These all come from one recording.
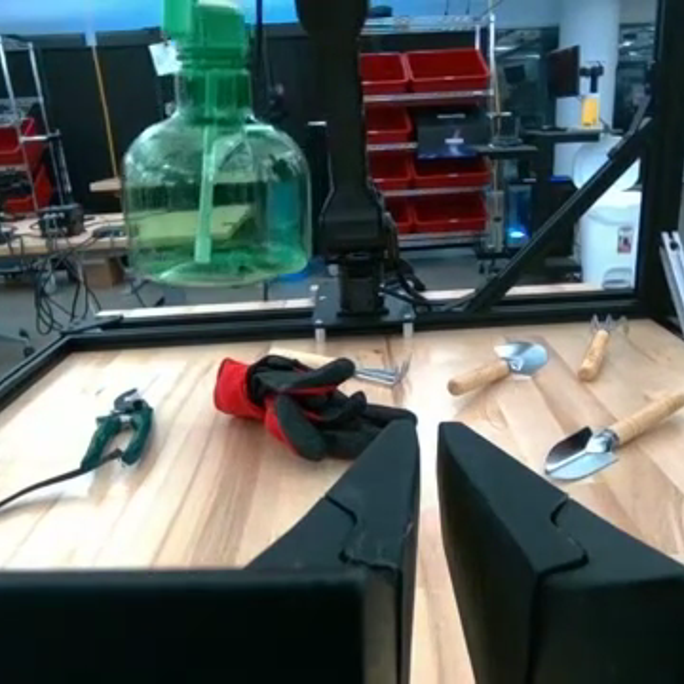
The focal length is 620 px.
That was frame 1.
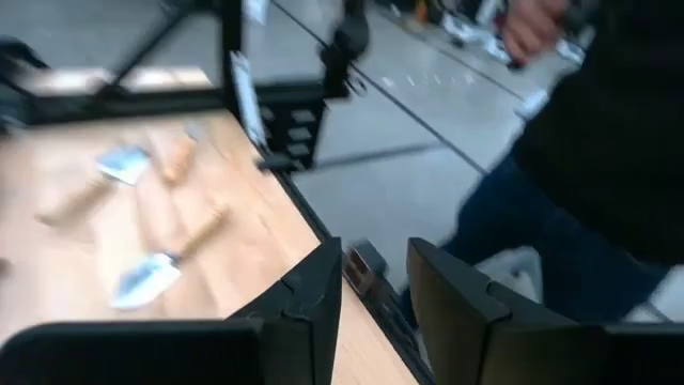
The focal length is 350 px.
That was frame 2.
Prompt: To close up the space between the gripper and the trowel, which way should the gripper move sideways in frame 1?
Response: right

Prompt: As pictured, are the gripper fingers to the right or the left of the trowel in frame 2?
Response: right

